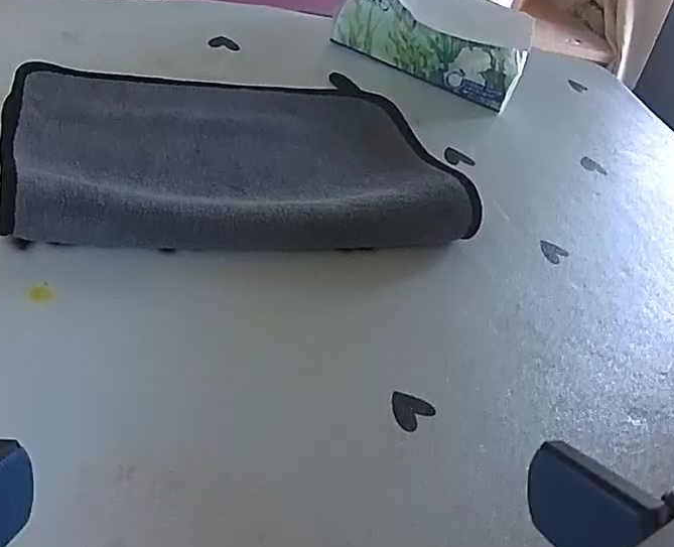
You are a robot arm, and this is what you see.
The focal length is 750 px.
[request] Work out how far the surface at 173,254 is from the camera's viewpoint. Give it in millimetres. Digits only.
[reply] 407
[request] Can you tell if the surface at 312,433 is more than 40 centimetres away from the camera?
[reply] no
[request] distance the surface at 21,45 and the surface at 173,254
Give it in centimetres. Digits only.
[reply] 25.7
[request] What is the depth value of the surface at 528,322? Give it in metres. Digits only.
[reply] 0.457
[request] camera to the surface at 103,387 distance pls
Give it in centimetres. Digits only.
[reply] 32.6
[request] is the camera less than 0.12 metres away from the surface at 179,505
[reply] no
